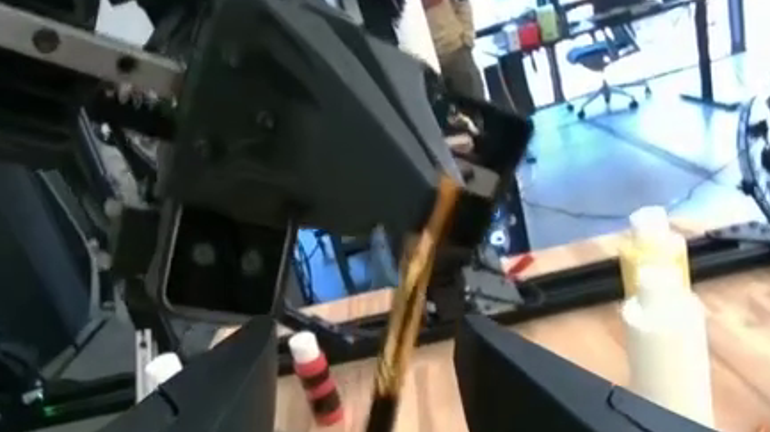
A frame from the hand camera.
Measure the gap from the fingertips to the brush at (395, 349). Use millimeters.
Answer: 12
